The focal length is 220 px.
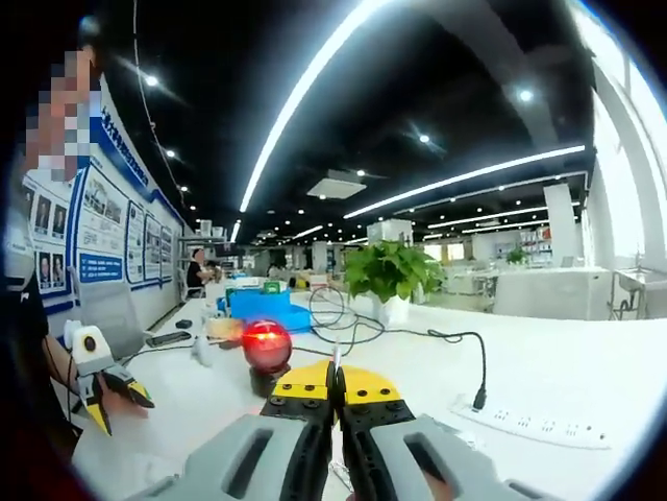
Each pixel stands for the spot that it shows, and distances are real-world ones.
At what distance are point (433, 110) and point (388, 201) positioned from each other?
2678 mm

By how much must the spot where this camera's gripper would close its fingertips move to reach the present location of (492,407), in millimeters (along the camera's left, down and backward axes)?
(-211, 172, -94)

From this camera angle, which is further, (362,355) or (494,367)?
(362,355)

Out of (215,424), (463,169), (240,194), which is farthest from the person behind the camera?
(240,194)

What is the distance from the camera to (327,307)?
45.13 inches

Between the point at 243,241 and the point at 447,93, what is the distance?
5809 mm

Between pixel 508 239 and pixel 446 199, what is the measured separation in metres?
1.98

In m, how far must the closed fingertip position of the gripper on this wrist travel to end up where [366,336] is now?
0.56

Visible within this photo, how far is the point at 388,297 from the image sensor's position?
73.8 centimetres

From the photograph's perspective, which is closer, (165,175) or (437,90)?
(437,90)

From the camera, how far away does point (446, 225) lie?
5.08m

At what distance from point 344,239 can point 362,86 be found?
3860mm

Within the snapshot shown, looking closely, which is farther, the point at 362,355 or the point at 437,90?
the point at 437,90

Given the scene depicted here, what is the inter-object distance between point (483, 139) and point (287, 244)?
5.10 metres

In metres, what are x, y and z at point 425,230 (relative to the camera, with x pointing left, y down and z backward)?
(-1.953, -0.684, -5.176)

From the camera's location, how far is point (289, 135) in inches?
110.16

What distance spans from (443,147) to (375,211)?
2533 mm

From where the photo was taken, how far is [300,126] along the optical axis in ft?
8.66

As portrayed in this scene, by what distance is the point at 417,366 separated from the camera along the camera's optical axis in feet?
1.38

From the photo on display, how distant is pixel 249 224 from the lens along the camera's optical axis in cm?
572.7

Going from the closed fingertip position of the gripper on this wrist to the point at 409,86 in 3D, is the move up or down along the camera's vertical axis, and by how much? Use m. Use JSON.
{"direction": "up", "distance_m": 1.964}

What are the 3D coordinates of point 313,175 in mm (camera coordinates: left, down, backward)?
(646, -1604, -4090)

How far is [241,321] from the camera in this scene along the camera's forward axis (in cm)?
62.0

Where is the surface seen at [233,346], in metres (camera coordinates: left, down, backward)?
(0.321, 0.251, -0.538)

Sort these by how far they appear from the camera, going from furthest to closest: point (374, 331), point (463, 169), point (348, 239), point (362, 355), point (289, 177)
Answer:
point (348, 239), point (289, 177), point (463, 169), point (374, 331), point (362, 355)

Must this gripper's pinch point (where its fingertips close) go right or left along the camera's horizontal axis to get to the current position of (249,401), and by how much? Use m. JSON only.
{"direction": "left", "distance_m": 0.178}

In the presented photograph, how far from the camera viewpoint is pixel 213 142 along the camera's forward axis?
2.58 metres
